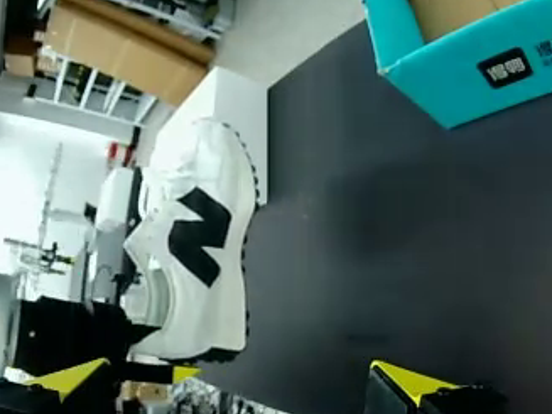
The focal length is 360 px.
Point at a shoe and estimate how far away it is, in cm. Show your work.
Pixel: (196, 198)
Edges: (131, 235), (244, 243)
Size in the image = √((244 − 131)² + (243 − 235)²) = 113 px
True size ≈ 12.4 cm
Depth = focal length × true size / size in the image = 360 × 12.4 / 113 = 39.5 cm
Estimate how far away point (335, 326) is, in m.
0.53
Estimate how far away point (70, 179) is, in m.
4.54
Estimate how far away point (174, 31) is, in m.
3.20
